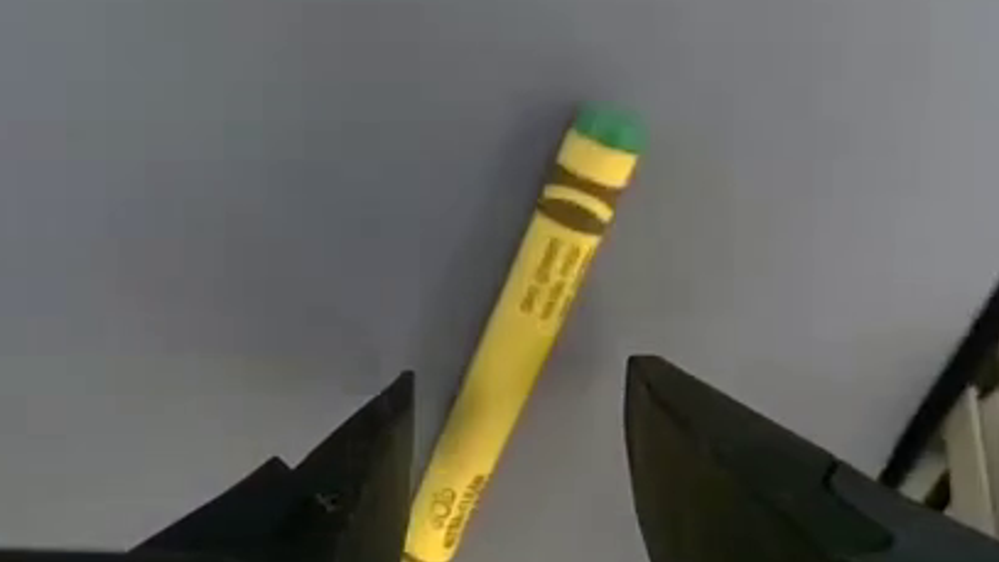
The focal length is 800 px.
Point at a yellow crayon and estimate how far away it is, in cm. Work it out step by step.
Position in the image: (511, 337)
Edges: (466, 366), (530, 392)
Apparent size = √((530 - 466)² + (392 - 366)²) = 69 px
Physical size ≈ 1.0 cm
Depth = focal length · physical size / apparent size = 800 · 1.0 / 69 = 11.6 cm
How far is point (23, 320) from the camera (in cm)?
11.2
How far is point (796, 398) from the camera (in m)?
0.145
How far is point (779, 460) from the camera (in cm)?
7.2
